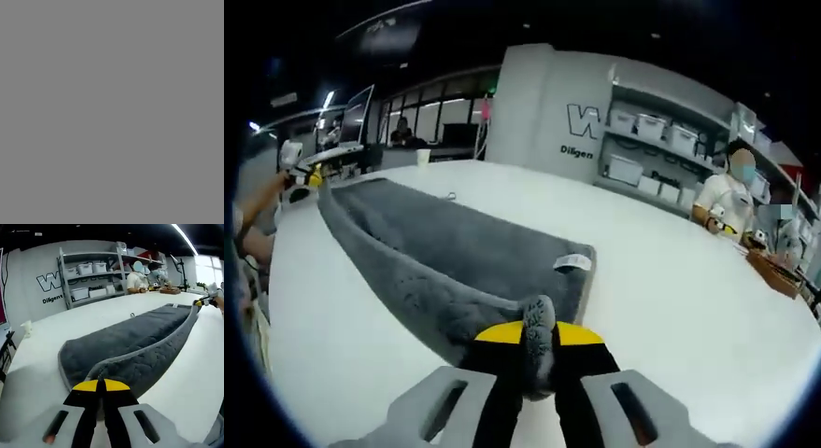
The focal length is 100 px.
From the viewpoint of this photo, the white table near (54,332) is forty-six centimetres away.
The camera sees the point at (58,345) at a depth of thirty-three centimetres.
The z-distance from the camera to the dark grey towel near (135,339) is twenty-eight centimetres.
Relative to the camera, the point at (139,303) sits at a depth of seventy-seven centimetres.
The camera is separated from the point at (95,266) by one hundred ninety-eight centimetres.
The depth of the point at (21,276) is one hundred forty-four centimetres.
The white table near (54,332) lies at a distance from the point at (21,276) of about two hundred forty-nine centimetres.
